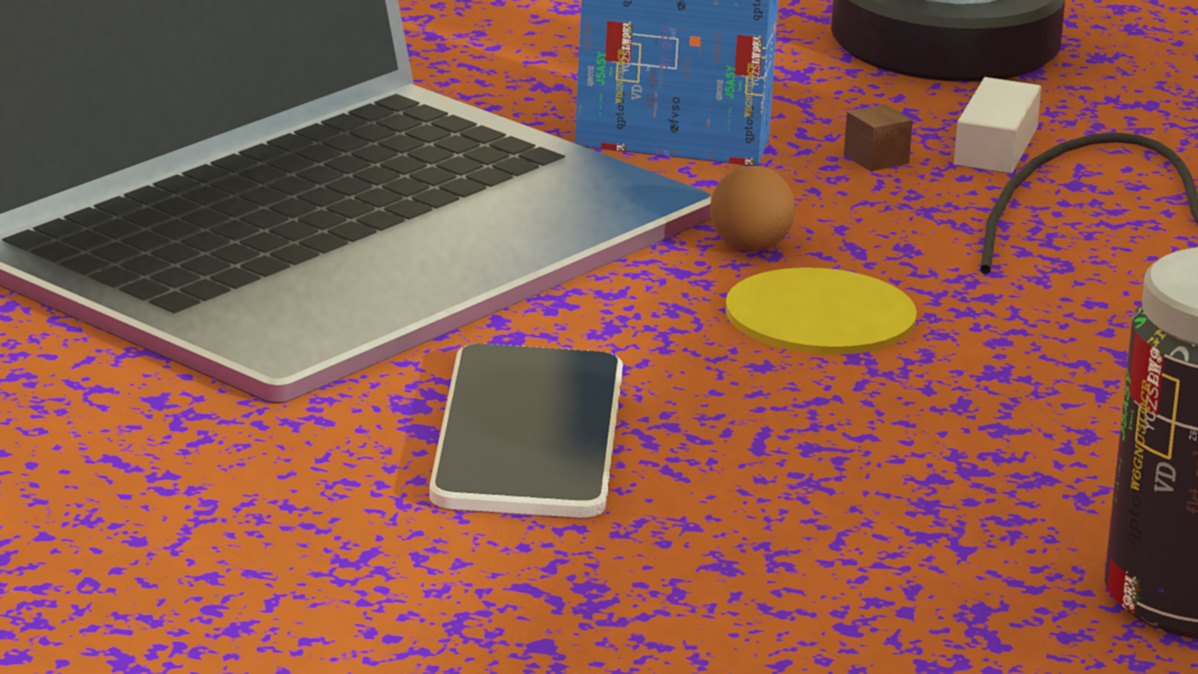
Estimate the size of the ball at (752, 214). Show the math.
Real span ~ 3.9 cm
Edges: (752, 166), (752, 251)
Apparent span = 251 - 166 = 85 px
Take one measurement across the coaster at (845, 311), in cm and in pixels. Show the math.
Real span ~ 8.6 cm
Edges: (725, 307), (915, 314)
Apparent span = sqrt((915 - 725)**2 + (314 - 307)**2) = 190 px
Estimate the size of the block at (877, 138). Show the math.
Real span ~ 3.4 cm
Edges: (875, 170), (880, 105)
Apparent span = sqrt((880 - 875)**2 + (170 - 105)**2) = 65 px
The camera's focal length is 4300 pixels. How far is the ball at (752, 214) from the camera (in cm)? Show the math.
Depth = focal length * real span / apparent span = 4300 * 3.9 / 85 = 197.3 cm
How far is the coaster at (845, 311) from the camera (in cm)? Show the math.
Depth = focal length * real span / apparent span = 4300 * 8.6 / 190 = 194.6 cm
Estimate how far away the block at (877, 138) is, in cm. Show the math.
Depth = focal length * real span / apparent span = 4300 * 3.4 / 65 = 224.9 cm
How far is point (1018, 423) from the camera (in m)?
1.85
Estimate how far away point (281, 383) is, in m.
1.83
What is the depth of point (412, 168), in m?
2.05
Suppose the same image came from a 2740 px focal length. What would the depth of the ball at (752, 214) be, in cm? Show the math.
Depth = focal length * real span / apparent span = 2740 * 3.9 / 85 = 125.7 cm
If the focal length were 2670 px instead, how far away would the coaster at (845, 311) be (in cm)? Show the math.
Depth = focal length * real span / apparent span = 2670 * 8.6 / 190 = 120.9 cm
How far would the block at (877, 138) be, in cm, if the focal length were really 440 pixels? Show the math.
Depth = focal length * real span / apparent span = 440 * 3.4 / 65 = 23.0 cm
